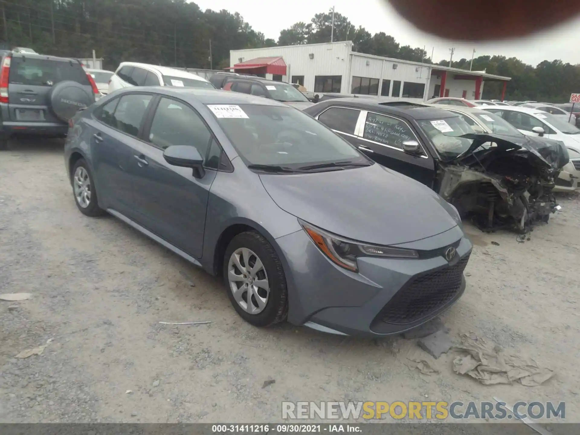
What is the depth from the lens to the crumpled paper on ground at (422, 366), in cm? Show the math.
Opposite edges: (411, 360), (436, 373)
Real size across the line of sight ~ 18.8 cm
Size in the image = sqrt((436 - 411)**2 + (373 - 360)**2) = 28 px
Focal length ~ 440 px
Distance from the camera = focal length * real size / size in the image = 440 * 18.8 / 28 = 295.4 cm
